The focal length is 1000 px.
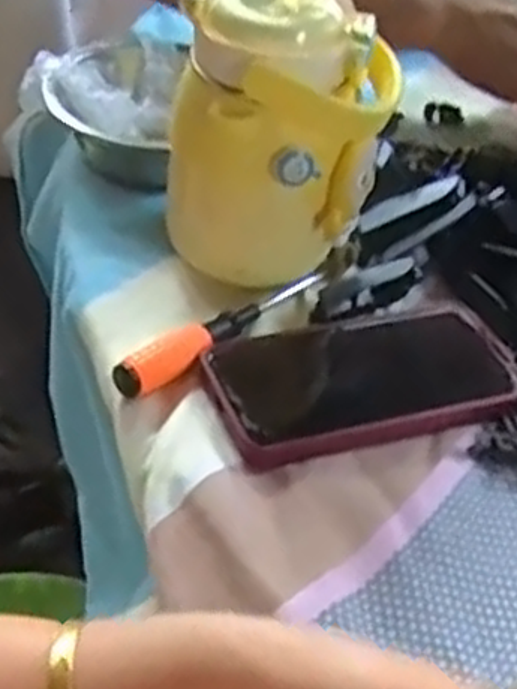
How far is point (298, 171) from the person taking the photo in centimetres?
50.9

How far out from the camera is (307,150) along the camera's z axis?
1.654 feet

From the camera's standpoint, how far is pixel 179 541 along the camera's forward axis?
0.450 m

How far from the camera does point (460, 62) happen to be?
29.62 inches

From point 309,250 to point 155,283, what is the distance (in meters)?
0.090

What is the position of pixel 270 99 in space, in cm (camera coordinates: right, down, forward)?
(0.5, -11.7, 48.6)

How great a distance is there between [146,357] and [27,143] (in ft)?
1.038

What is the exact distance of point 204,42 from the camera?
0.499 meters

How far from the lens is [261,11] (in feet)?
1.637

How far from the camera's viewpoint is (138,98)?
697 millimetres

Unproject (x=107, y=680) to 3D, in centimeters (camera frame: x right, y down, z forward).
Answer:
(-4.7, 10.4, 30.1)

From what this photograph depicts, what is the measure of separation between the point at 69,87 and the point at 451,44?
0.929 ft

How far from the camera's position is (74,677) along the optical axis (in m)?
0.305

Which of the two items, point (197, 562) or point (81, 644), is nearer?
point (81, 644)

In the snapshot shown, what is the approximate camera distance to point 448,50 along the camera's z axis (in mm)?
749

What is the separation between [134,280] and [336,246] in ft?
0.390

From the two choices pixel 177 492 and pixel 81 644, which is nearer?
pixel 81 644

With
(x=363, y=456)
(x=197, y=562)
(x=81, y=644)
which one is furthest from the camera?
(x=363, y=456)

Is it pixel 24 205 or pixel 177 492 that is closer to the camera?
pixel 177 492

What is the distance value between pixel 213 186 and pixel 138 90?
8.00 inches

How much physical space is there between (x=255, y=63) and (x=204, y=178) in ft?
0.251

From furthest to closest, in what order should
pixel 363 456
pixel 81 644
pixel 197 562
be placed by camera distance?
pixel 363 456, pixel 197 562, pixel 81 644

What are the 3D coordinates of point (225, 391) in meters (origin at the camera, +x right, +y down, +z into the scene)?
(-0.016, 0.024, 0.493)
